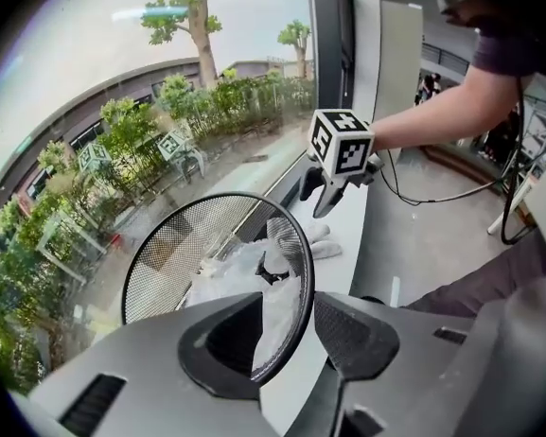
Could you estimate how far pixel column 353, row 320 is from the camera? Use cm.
6.3 cm.
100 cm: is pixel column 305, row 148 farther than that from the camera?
No.
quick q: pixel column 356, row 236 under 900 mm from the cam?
Yes.
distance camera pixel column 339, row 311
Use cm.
7.5 cm.
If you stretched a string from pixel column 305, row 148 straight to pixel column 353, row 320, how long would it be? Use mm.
762 mm.
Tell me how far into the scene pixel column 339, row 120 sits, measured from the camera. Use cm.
15.7 cm.
